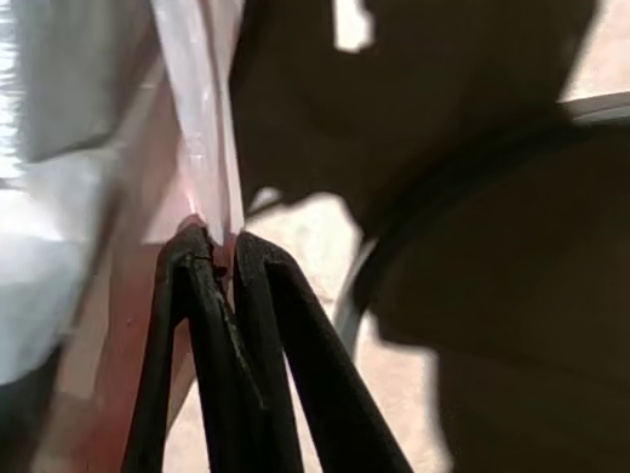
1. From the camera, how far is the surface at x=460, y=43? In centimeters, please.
33.5 centimeters
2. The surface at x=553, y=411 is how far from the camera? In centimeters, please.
38.1 centimeters
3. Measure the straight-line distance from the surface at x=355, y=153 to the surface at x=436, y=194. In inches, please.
1.5 inches
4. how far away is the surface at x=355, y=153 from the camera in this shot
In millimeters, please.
353 millimeters
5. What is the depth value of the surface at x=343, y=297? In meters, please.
0.374 meters
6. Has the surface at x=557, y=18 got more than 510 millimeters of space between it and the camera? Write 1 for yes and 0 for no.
0
